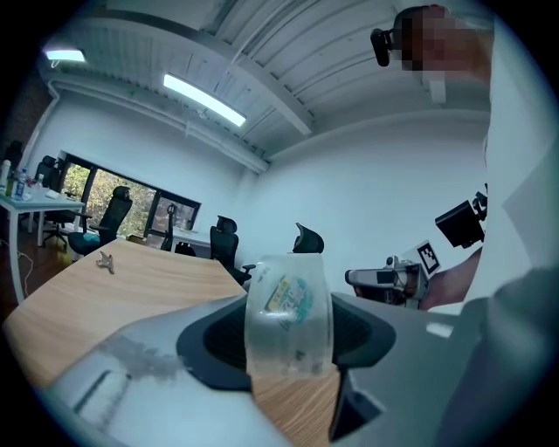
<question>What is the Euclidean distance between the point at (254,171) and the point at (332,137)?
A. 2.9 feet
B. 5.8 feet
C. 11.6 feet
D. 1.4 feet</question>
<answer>B</answer>
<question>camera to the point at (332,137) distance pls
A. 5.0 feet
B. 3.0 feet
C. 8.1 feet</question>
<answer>A</answer>
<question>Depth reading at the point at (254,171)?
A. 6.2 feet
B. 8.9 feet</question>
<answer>B</answer>
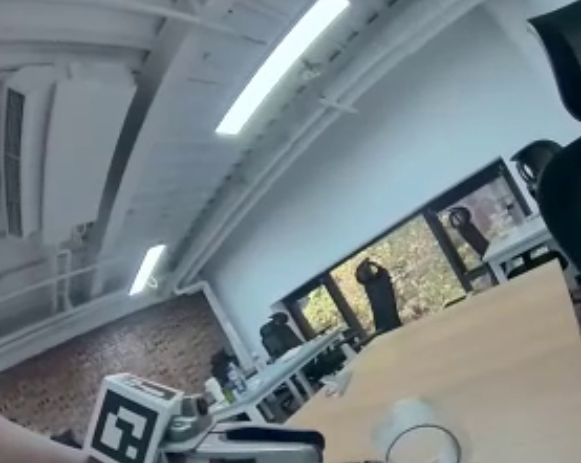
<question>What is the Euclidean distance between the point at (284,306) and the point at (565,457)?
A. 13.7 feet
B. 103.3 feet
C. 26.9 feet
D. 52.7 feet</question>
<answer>A</answer>
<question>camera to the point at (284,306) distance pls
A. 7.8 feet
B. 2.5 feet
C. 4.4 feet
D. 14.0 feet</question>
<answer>D</answer>
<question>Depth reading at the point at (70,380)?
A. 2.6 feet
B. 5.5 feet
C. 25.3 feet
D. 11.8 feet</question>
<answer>D</answer>
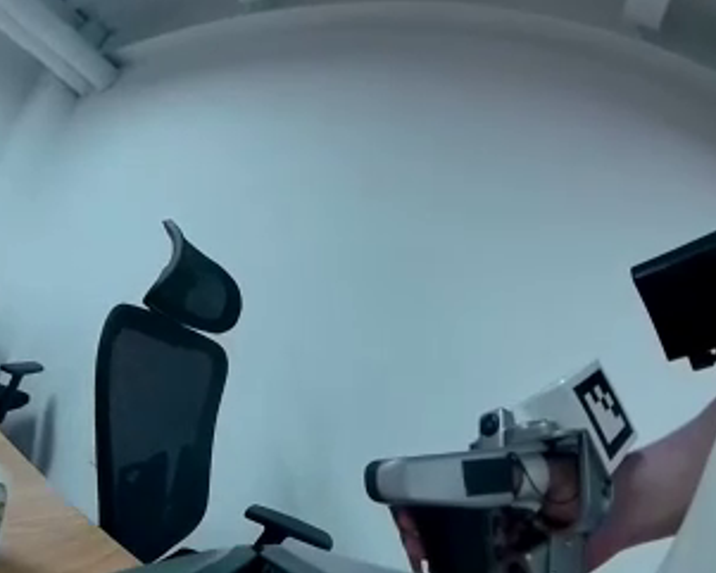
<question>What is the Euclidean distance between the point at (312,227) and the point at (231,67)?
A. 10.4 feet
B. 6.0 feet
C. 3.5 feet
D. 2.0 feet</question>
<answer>C</answer>
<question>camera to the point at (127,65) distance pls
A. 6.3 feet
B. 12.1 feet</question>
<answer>A</answer>
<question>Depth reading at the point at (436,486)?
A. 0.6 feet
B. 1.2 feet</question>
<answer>A</answer>
